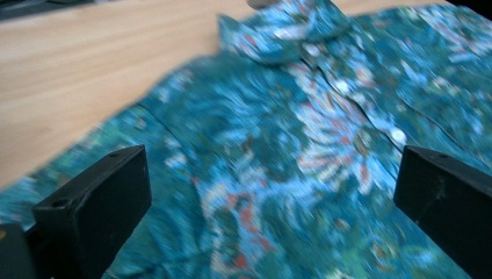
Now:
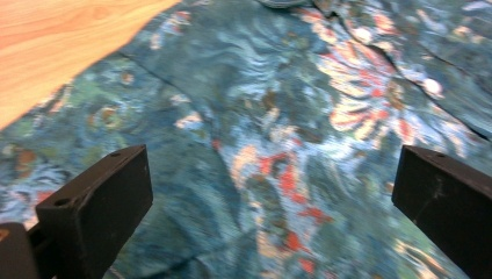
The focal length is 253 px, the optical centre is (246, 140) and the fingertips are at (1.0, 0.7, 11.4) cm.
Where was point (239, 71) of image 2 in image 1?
[226, 120]
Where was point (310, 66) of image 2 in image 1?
[289, 115]
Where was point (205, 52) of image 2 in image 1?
[200, 104]
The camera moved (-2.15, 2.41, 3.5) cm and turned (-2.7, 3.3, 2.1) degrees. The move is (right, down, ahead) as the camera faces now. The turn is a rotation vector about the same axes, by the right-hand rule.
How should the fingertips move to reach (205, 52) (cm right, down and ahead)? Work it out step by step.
Same point in image 1: (200, 104)
Lens distortion: small
Without the rotation = (200, 104) rotated by (2.7, -3.3, -2.1) degrees = (183, 93)
Shift in y = 93 - 52 = 41 px
Pixels from centre = 93 - 140 = -47 px
Depth = (focal length · move down - pixels from centre · move ahead) / shift = (253 · 2.41 - (-47) · 3.5) / 41 = (609.73 - (-164.5)) / 41 = 774.23 / 41 = 18.9 cm
Right of the camera = (x - centre x) · depth / focal length = (205 - 246) · 18.9 / 253 = -3.1 cm
Down from the camera = (y - centre y) · depth / focal length = (52 - 140) · 18.9 / 253 = -6.6 cm
Offset = (right, down, depth) - fingertips = (-3.1, -6.6, 18.9) - (1.0, 0.7, 11.4) = (-4.1, -7.3, 7.5) cm
Between the fingers? no
